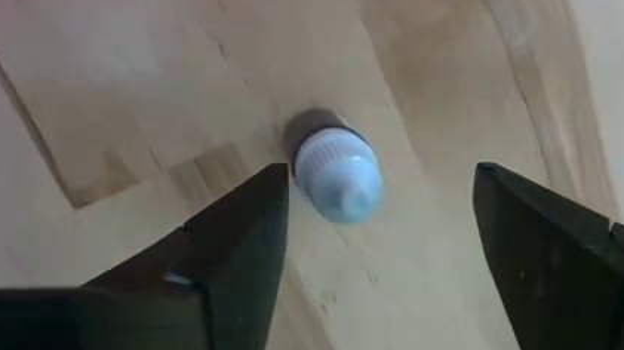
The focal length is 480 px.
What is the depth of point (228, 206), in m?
0.082
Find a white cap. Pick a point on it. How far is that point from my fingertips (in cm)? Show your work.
Where the fingertips would meet: at (392, 193), depth ≈ 10.9 cm
White cap: at (340, 183), depth ≈ 10.6 cm
Ahead = object depth - fingertip depth = 10.6 - 10.9 = -0.3 cm
Right of the fingertips ≈ -1.2 cm
Down from the fingertips ≈ -0.3 cm
Straight-line distance = √(ahead² + right² + down²) = √((-0.3)² + (-1.2)² + (-0.3)²) = 1.3 cm
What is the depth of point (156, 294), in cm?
5.5
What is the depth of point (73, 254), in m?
0.124
